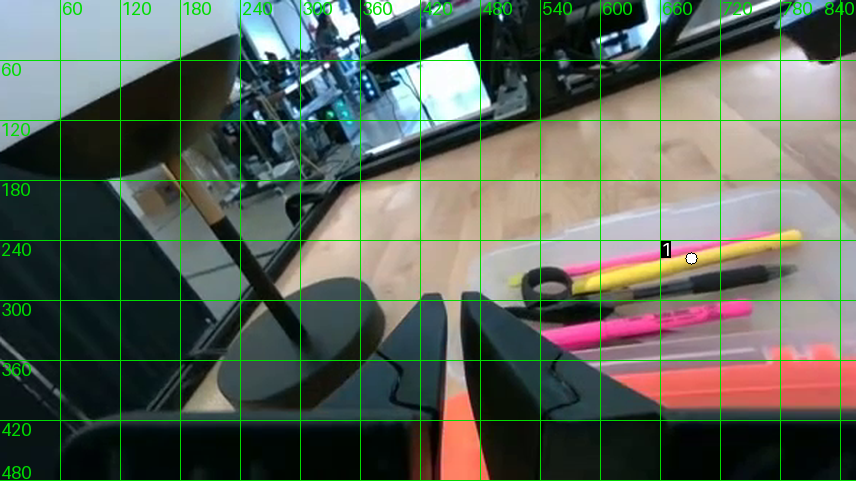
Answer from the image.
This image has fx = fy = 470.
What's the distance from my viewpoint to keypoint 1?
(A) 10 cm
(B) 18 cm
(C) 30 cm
(C)
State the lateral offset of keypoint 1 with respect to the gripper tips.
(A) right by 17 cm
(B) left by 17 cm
(A)
